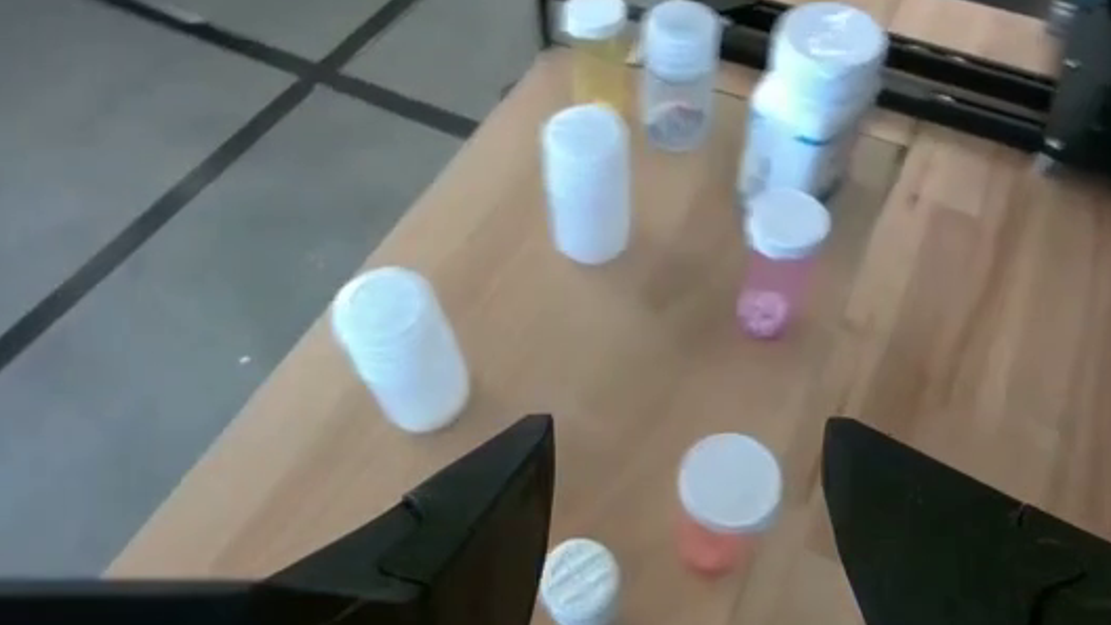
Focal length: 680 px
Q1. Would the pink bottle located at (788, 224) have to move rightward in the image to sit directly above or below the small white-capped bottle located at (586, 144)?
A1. No.

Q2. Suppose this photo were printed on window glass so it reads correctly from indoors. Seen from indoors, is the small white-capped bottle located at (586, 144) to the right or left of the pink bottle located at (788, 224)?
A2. Left.

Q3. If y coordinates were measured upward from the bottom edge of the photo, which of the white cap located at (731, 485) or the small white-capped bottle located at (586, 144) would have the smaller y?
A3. The white cap.

